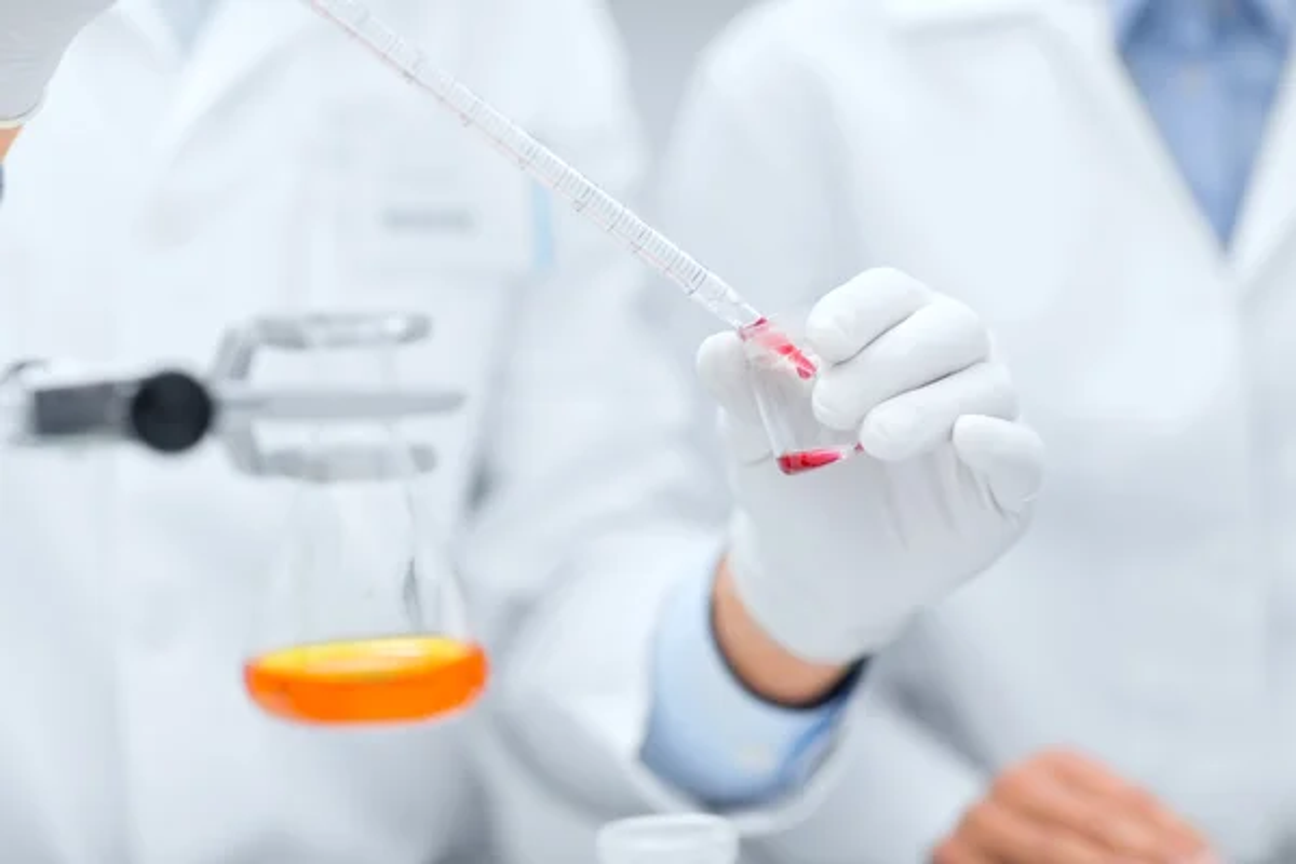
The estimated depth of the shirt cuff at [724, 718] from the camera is 996 mm.
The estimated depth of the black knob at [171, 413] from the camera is 801 mm.
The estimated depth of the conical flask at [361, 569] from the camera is 874 mm.
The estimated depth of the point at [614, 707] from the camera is 1035 mm.
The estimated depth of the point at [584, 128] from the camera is 1138 mm.
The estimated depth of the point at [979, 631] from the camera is 1152 mm.
